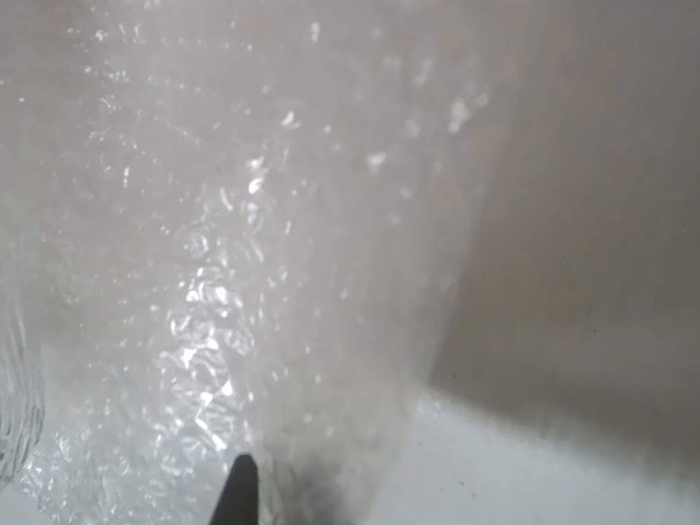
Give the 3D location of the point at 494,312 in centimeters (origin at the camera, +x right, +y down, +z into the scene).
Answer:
(3.0, 0.9, 10.9)

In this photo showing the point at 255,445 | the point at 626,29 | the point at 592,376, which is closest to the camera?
the point at 626,29

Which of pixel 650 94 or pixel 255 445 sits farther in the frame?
pixel 255 445

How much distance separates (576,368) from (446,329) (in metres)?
0.026

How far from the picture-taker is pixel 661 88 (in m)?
0.087

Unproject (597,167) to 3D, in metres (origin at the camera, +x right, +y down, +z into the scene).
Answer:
(0.044, -0.017, 0.094)

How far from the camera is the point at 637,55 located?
0.086 metres

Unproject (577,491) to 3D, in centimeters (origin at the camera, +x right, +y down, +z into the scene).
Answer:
(4.8, 4.6, 11.8)

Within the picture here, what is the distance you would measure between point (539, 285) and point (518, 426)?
0.105 feet

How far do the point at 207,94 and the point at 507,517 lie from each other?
0.114 meters

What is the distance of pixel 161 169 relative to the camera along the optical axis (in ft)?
0.322

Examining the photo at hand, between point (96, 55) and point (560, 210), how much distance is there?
0.101 metres

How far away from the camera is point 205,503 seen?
0.489 ft

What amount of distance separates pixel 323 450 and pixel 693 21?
0.116m

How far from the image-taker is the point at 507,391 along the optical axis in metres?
0.115

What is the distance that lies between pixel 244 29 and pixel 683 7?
0.073 metres

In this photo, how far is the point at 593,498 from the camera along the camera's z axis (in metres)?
0.117

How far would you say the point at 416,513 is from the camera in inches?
5.20

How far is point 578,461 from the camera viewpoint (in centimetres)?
11.5

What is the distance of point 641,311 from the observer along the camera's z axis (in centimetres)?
10.1

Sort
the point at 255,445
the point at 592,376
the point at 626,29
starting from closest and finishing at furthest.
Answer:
the point at 626,29 → the point at 592,376 → the point at 255,445

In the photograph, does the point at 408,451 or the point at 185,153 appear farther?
the point at 408,451

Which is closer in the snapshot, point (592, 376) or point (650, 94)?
point (650, 94)
